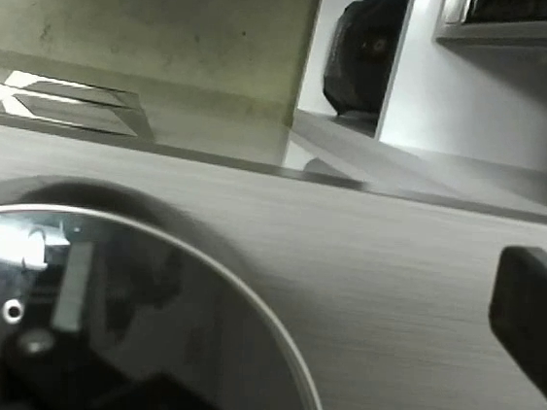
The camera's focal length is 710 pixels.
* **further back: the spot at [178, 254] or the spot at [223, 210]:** spot at [223, 210]
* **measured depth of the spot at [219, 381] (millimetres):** 296
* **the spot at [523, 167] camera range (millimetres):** 813
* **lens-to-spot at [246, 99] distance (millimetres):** 1247
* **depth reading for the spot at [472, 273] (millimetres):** 427
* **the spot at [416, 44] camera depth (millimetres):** 817
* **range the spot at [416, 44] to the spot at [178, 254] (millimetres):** 603
